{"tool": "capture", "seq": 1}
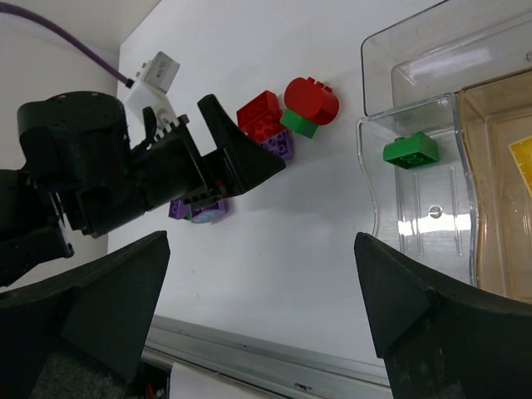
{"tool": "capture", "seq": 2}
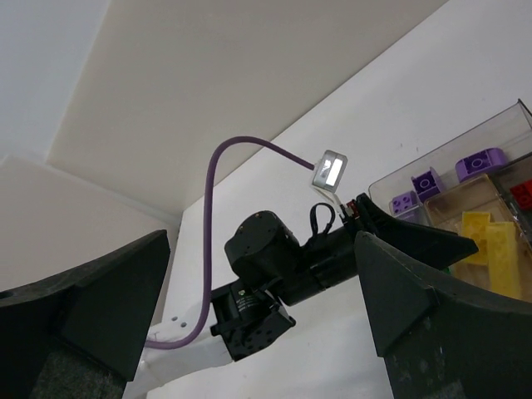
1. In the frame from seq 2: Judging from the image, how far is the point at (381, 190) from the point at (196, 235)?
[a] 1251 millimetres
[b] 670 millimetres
[b] 670 millimetres
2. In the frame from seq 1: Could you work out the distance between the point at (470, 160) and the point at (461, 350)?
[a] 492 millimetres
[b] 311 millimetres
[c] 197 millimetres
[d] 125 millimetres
[c] 197 millimetres
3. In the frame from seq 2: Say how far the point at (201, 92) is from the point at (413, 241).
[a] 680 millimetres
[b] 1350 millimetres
[a] 680 millimetres
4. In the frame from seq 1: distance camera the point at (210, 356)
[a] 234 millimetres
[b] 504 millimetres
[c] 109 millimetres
[b] 504 millimetres
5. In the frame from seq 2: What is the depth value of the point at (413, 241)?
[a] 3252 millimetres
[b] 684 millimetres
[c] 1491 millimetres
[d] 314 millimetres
[d] 314 millimetres
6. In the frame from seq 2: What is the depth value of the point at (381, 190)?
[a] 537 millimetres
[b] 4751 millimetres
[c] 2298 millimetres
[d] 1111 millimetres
[a] 537 millimetres
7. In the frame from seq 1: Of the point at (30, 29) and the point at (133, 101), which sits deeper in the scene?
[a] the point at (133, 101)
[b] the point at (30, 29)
[b] the point at (30, 29)
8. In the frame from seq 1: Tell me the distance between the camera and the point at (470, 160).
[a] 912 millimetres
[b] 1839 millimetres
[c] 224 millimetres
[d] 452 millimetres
[c] 224 millimetres
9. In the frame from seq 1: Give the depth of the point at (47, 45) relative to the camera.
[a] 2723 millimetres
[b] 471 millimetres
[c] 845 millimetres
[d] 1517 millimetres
[c] 845 millimetres
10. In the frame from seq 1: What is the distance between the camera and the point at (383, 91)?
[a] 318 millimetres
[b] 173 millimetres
[a] 318 millimetres
